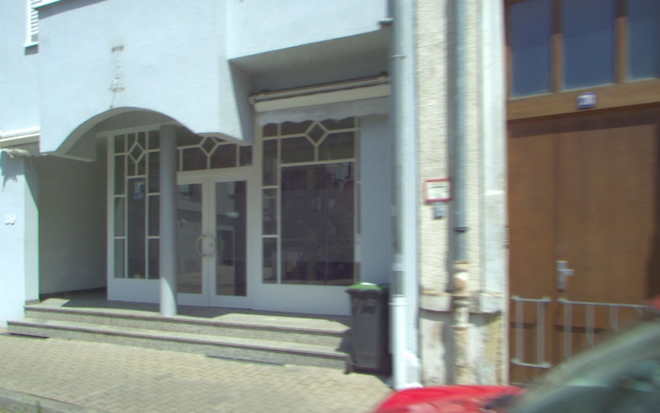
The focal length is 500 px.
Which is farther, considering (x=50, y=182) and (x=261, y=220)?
(x=50, y=182)

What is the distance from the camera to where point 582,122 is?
4.52 m

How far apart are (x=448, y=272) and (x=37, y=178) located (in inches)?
274

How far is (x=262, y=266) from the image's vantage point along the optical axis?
7.35 m

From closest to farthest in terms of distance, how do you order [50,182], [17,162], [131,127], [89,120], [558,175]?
[558,175] < [89,120] < [131,127] < [17,162] < [50,182]

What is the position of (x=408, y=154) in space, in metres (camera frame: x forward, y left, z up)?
(4.95, -0.76, 0.48)

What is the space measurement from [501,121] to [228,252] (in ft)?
15.1

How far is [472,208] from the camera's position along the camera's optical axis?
469 cm

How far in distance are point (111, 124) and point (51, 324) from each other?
3.01 m

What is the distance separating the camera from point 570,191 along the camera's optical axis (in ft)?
14.9

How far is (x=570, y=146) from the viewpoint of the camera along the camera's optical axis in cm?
454

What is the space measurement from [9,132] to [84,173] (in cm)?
200

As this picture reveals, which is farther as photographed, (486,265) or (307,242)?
(307,242)

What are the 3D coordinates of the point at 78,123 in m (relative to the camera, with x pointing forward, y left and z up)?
(6.35, 3.29, 1.05)

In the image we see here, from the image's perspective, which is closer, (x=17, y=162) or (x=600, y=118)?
(x=600, y=118)

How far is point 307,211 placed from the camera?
7132 mm

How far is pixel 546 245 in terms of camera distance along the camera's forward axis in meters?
4.57

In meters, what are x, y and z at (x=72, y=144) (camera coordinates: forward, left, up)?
(6.55, 3.50, 0.81)

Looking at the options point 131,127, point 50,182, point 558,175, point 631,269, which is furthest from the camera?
point 50,182

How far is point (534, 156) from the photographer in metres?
4.66

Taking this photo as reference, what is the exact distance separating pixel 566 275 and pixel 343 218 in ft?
10.3

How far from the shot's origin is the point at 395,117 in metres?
4.88

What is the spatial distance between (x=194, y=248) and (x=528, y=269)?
5162mm
